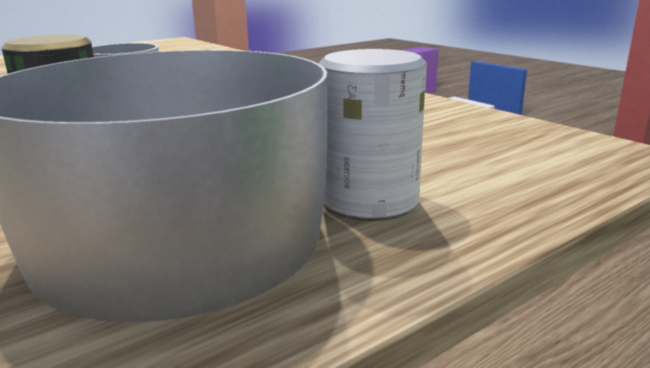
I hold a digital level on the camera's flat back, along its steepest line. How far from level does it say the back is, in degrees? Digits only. 68
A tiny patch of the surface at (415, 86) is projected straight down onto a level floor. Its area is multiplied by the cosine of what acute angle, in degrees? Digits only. 90
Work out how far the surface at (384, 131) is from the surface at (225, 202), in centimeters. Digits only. 13.5
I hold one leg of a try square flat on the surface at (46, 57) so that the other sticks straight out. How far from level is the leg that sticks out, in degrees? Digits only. 0
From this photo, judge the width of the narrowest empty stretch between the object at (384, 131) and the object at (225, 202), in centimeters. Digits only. 0.4
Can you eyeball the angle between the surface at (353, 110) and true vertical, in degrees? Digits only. 0
